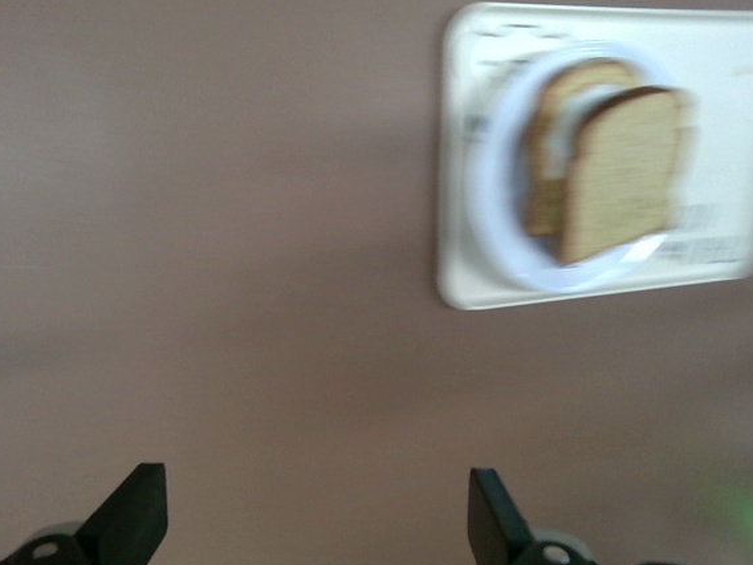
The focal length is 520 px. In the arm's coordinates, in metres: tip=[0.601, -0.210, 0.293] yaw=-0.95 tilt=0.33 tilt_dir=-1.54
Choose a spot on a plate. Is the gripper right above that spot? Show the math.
Plate: pixel (495, 190)
Going straight down, the gripper lands at: (243, 287)
Gap right in the image ≈ 0.235 m
Gap up in the image ≈ 0.074 m
Image right, in the arm's axes = (cos(yaw), sin(yaw)) = (cos(-0.95), sin(-0.95)) = (0.582, -0.813)
Image up, in the arm's axes = (-sin(yaw), cos(yaw)) = (0.813, 0.582)
Move = gap right × image right + gap up × image up = 0.235 × (0.582, -0.813) + 0.074 × (0.813, 0.582) = (0.197, -0.148) m
Target = tip + move = (0.601, -0.210) + (0.197, -0.148) = (0.798, -0.358) m
Distance to move = √(0.197² + (-0.148)²) = 0.246 m
Lined up (within 0.02 m)? 0.246 ≥ 0.02, so no
